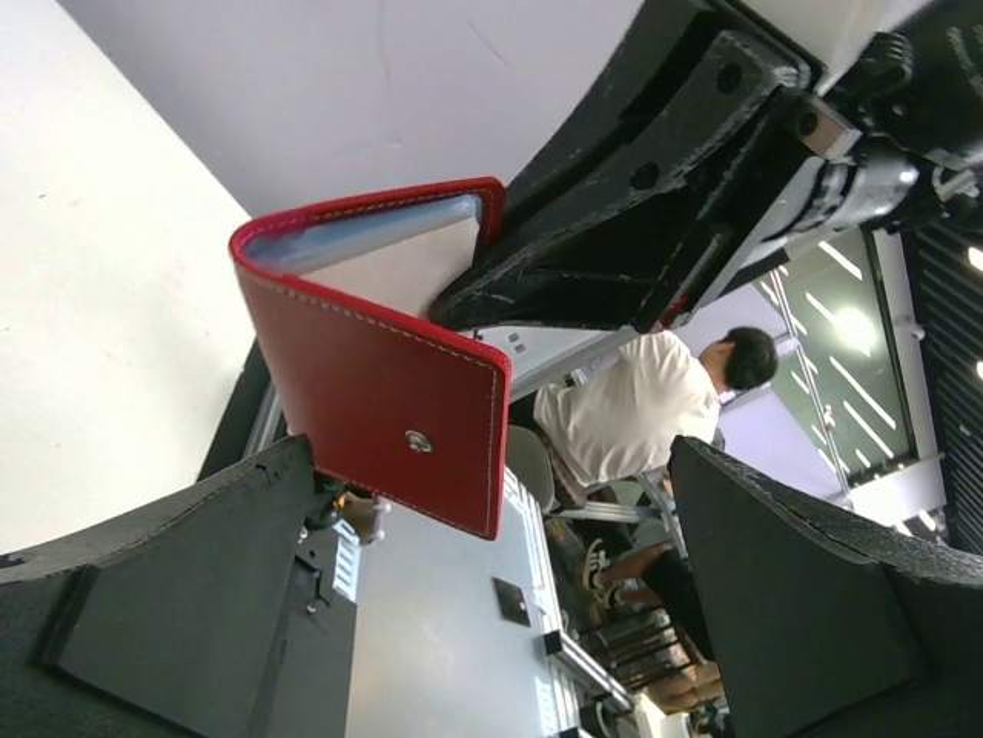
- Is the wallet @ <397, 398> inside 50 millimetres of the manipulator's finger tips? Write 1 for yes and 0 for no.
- 1
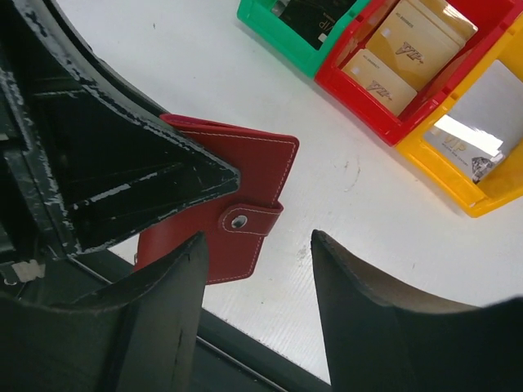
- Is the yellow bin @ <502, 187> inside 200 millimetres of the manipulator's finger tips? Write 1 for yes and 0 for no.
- 0
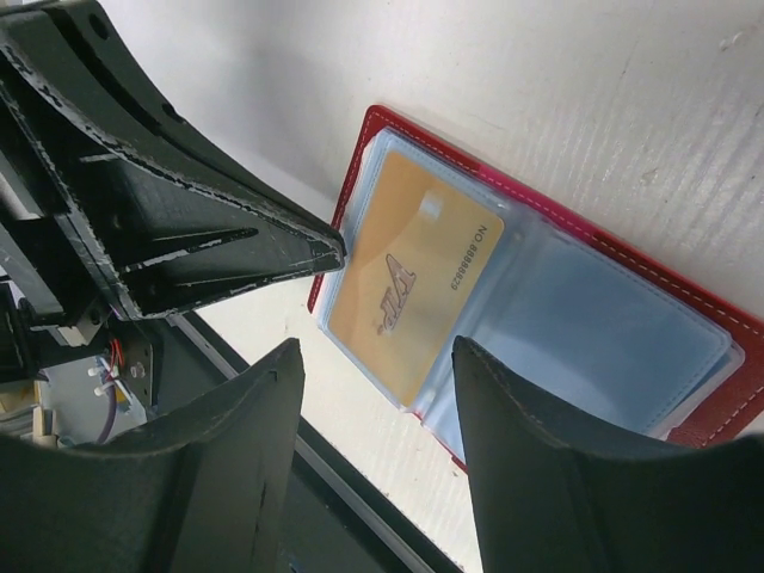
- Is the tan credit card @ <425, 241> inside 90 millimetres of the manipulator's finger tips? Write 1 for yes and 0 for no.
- 1
